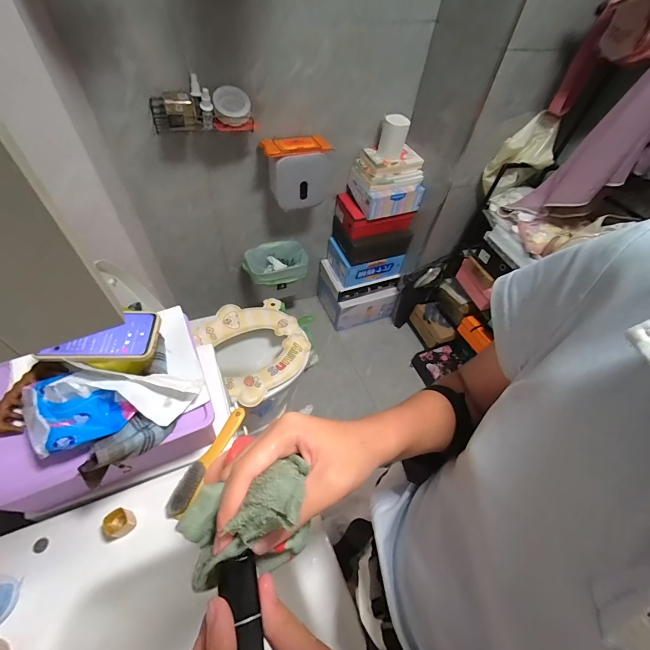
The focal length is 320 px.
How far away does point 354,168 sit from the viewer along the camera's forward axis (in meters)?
1.352

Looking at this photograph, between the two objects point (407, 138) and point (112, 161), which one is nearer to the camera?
point (112, 161)

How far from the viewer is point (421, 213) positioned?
1436 mm

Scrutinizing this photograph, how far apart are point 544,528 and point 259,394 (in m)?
0.900

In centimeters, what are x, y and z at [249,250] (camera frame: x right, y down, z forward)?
(-33.3, -33.0, 143.6)

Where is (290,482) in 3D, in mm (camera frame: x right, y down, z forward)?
(-19, 87, 180)

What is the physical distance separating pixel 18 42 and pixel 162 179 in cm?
55.0

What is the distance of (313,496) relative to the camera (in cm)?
19.0

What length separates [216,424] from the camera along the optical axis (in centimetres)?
59.6

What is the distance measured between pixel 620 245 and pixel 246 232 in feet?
4.623

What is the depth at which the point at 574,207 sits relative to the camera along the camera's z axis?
42.45 inches

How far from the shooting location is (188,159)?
43.87 inches

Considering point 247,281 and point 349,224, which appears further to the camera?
point 247,281

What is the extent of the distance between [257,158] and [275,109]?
0.188m

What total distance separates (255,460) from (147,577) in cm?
48.9

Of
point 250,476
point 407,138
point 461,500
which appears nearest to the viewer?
point 250,476

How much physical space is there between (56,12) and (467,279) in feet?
5.002

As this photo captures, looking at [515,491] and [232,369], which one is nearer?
[515,491]

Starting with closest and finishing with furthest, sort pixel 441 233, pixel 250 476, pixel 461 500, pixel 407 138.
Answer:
pixel 250 476 < pixel 461 500 < pixel 407 138 < pixel 441 233

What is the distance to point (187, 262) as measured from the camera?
137.8 cm

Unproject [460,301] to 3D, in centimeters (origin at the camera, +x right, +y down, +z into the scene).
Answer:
(65.8, -11.2, 157.4)

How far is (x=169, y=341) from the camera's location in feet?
1.884

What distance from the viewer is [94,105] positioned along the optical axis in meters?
0.892
